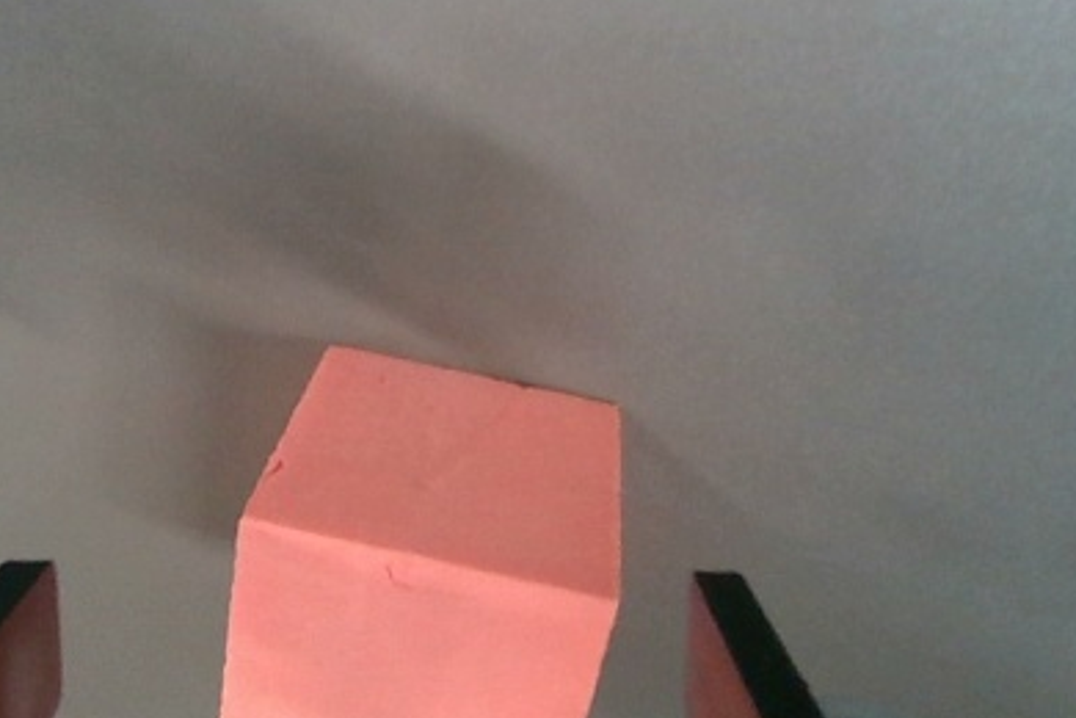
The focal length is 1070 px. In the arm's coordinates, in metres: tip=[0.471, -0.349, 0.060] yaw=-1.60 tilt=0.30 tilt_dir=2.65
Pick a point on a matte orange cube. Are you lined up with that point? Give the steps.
Matte orange cube: at (429, 537)
Spot straight below the gripper: (377, 612)
Offset right in the picture ≈ 0.008 m
Offset up in the picture ≈ 0.010 m
Picture right, in the arm's axes = (cos(yaw), sin(yaw)) = (cos(-1.60), sin(-1.60)) = (-0.029, -1.000)
Picture up, in the arm's axes = (-sin(yaw), cos(yaw)) = (1.000, -0.029)
Move = offset right · picture right + offset up · picture up = 0.008 · (-0.029, -1.000) + 0.010 · (1.000, -0.029) = (0.010, -0.008) m
New position = tip + move = (0.471, -0.349) + (0.010, -0.008) = (0.481, -0.357) m
Distance to move = √(0.010² + (-0.008)²) = 0.013 m
Lined up (within 0.02 m)? 0.013 < 0.02, so yes
